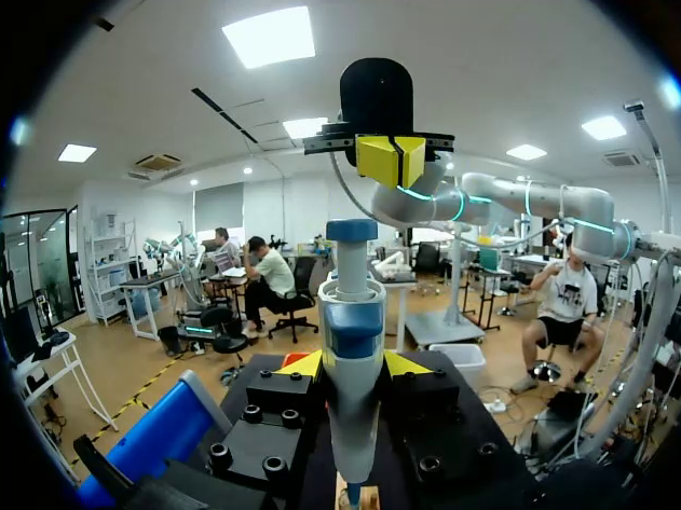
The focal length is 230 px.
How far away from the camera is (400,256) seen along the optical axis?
239.8 centimetres

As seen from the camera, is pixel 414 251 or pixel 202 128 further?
pixel 414 251

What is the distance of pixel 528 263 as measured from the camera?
240.6cm

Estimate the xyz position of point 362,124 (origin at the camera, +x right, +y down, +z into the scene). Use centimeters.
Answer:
(1.8, -11.7, 18.0)

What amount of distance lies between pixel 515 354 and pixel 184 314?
12.081 feet

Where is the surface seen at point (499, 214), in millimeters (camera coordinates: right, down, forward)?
(4191, -1151, 4975)

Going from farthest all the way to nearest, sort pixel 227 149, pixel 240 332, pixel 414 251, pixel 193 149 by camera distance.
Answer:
pixel 414 251
pixel 227 149
pixel 193 149
pixel 240 332

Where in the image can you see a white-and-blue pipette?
(352, 343)

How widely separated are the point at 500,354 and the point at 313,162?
14.151ft

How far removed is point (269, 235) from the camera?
5371 millimetres

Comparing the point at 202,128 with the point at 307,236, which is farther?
the point at 307,236

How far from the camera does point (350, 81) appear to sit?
16.1 centimetres

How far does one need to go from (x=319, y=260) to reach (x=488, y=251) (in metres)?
2.660

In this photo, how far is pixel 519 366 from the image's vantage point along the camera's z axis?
4.670 ft

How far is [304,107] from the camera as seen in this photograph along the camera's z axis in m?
2.230

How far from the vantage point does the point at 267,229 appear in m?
5.361

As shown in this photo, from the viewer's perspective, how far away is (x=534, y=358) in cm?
112.4

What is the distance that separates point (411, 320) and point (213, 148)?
3809 millimetres
